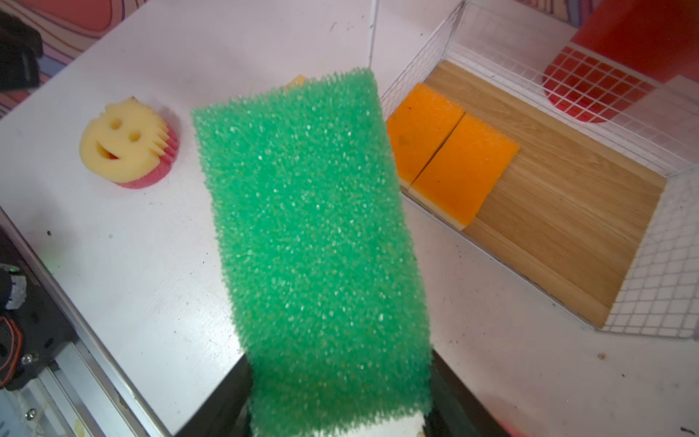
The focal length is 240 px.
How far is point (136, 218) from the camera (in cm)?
31.0
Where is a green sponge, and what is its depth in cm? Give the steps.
Pixel: (319, 263)
Endpoints: (224, 274), (410, 238)
Size in the image = sqrt((410 - 224)^2 + (274 - 238)^2) = 189 px
True size ≈ 6.4 cm
Depth = focal length * true size / size in the image = 240 * 6.4 / 189 = 8.1 cm
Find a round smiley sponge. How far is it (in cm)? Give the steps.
Pixel: (129, 144)
Endpoints: (108, 180), (152, 109)
Size in the image = sqrt((152 - 108)^2 + (180 - 109)^2) = 84 px
True size ≈ 9.7 cm
Depth = focal length * true size / size in the image = 240 * 9.7 / 84 = 27.7 cm
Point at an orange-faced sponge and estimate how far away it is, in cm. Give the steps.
Pixel: (455, 182)
Endpoints: (435, 212), (494, 129)
Size in the image = sqrt((494 - 435)^2 + (212 - 129)^2) = 102 px
True size ≈ 11.8 cm
Depth = focal length * true size / size in the image = 240 * 11.8 / 102 = 27.8 cm
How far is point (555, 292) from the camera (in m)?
0.249
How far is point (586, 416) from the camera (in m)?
0.228
